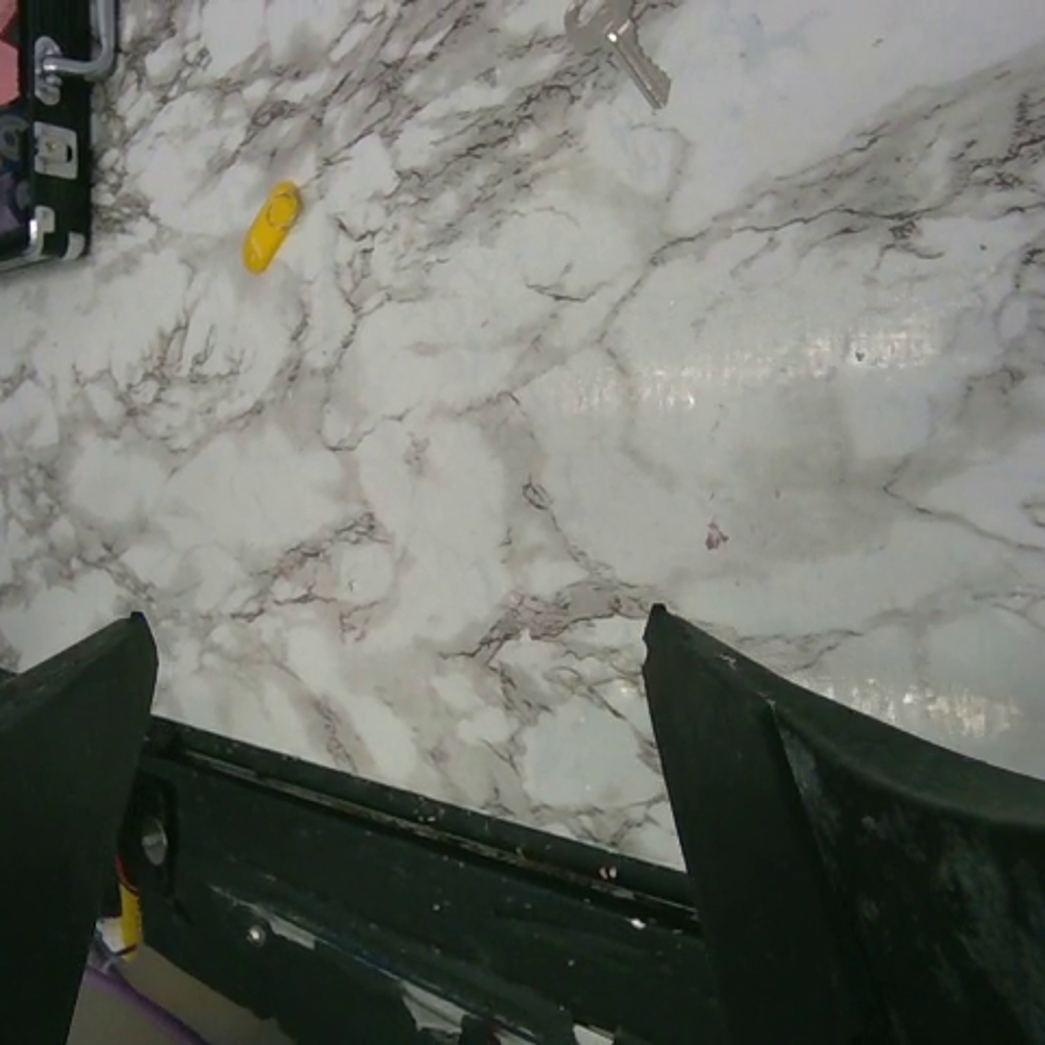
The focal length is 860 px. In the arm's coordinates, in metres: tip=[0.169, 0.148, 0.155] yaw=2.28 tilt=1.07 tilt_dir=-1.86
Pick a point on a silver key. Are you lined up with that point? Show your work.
Silver key: pixel (604, 33)
Going straight down, the gripper lands at: (760, 575)
Gap right in the picture: about -0.049 m
Gap up in the picture: about 0.173 m
Picture right, in the arm's axes = (cos(yaw), sin(yaw)) = (cos(2.28), sin(2.28)) = (-0.651, 0.759)
Picture up, in the arm's axes = (-sin(yaw), cos(yaw)) = (-0.759, -0.651)
Move = gap right * picture right + gap up * picture up = -0.049 * (-0.651, 0.759) + 0.173 * (-0.759, -0.651) = (-0.099, -0.150) m
New position = tip + move = (0.169, 0.148) + (-0.099, -0.150) = (0.070, -0.002) m
Length of the move = sqrt((-0.099)^2 + (-0.150)^2) = 0.180 m
Lined up (within 0.02 m)? 0.180 >= 0.02, so no
